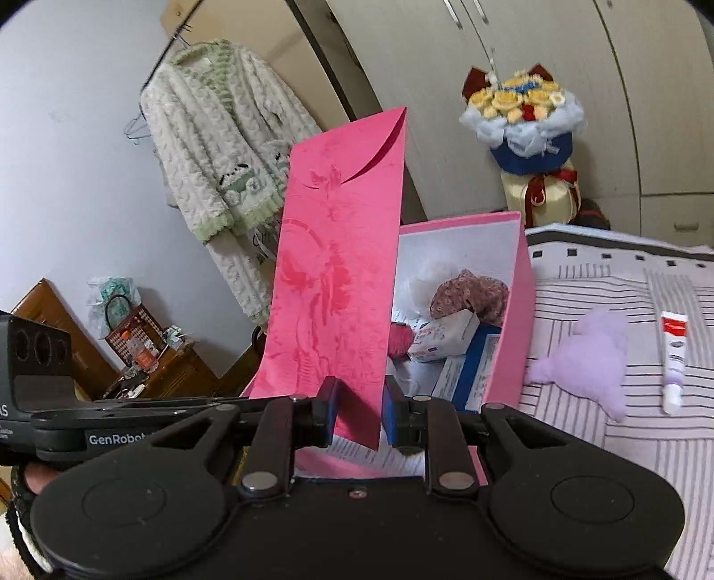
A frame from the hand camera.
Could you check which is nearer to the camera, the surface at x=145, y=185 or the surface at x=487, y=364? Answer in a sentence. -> The surface at x=487, y=364 sits closer.
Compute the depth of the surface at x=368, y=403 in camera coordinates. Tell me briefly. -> Maybe 13.7 cm.
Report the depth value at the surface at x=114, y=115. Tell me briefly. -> Around 96.1 cm.
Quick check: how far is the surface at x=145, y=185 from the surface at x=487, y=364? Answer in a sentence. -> They're about 151.0 cm apart.
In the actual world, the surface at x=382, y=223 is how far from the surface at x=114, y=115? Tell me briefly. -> 156.8 cm or so.
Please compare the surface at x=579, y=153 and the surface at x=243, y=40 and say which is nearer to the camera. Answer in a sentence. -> That's the surface at x=579, y=153.
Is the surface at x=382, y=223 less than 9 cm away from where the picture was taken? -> No
